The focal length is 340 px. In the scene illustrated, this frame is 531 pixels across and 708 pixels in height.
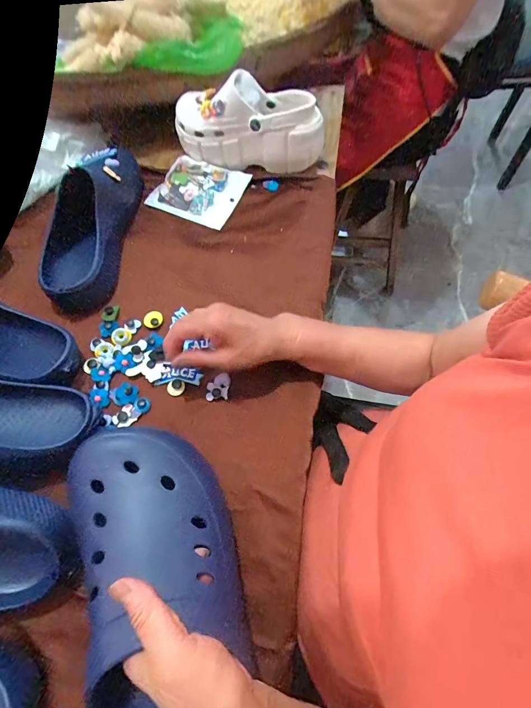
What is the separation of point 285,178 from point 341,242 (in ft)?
2.01

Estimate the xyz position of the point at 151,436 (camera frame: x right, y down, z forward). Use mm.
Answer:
(-102, 73, 307)

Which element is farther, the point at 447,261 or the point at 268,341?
the point at 447,261

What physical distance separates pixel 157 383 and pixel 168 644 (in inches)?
10.29

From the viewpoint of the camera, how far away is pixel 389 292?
3.941 ft

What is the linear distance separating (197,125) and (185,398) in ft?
1.40

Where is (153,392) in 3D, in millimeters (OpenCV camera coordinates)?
(-134, 46, 409)

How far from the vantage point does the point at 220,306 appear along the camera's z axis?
0.35m

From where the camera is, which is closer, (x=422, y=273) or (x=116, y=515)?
(x=116, y=515)

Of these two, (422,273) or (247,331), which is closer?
(247,331)

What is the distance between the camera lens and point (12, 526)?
11.09 inches

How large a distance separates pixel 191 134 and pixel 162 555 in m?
0.58

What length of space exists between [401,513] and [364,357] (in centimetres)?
18.1

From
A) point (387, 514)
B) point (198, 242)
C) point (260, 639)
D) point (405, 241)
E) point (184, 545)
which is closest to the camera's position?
point (387, 514)

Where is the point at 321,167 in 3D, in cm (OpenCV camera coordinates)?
(9.0, -30.1, 55.4)

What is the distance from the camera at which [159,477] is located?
0.950 ft

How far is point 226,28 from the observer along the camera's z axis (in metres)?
0.52

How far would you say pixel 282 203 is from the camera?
54.3 cm

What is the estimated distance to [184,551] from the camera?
262 mm

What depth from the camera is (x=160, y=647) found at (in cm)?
19.8

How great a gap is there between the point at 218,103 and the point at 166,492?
0.52 meters

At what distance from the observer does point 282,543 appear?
328 mm

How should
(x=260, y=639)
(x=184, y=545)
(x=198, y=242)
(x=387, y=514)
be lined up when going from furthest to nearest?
(x=198, y=242) → (x=260, y=639) → (x=184, y=545) → (x=387, y=514)
